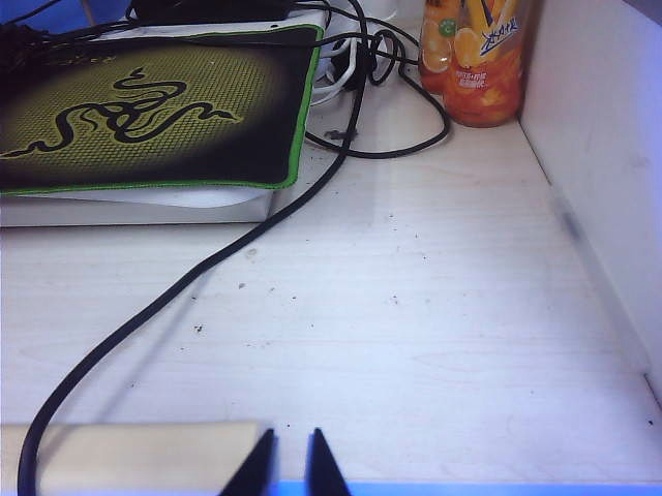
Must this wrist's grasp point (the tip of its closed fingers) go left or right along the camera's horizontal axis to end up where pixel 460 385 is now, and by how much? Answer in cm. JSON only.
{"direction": "right", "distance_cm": 7.1}

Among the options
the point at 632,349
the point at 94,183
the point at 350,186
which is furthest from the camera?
the point at 350,186

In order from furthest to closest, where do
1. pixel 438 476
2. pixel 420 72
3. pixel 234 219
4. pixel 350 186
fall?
pixel 420 72 → pixel 350 186 → pixel 234 219 → pixel 438 476

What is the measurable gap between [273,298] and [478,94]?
0.835 ft

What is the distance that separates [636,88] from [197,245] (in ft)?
0.902

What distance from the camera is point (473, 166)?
0.378 m

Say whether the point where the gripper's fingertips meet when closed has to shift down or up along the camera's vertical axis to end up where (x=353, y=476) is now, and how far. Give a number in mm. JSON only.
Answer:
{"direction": "down", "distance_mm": 64}

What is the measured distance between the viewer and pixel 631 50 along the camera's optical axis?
0.241 m

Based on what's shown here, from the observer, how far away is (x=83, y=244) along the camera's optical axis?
0.333 m

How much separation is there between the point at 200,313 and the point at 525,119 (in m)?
0.311

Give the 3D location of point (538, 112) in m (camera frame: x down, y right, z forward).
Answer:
(-0.107, 0.160, 0.376)

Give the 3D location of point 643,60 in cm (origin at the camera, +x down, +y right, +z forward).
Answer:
(-9.1, 15.0, 23.0)

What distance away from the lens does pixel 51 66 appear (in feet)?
1.370

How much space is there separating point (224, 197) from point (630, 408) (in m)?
0.236

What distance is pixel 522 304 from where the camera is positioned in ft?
0.892

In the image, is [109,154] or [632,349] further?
[109,154]

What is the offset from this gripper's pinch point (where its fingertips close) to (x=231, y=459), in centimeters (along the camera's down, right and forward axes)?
(5.7, -3.8, 11.3)

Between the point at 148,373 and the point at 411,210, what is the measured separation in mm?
203

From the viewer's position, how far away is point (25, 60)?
43.4 centimetres

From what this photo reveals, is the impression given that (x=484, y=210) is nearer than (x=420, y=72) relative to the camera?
Yes

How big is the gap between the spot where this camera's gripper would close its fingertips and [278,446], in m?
0.138

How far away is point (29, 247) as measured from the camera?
33.4 cm

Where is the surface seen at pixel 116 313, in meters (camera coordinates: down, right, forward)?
(0.041, -0.133, 0.286)

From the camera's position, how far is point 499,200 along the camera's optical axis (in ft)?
1.126

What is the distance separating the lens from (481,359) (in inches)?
9.74

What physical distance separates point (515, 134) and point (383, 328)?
0.784 feet

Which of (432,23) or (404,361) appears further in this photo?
(432,23)
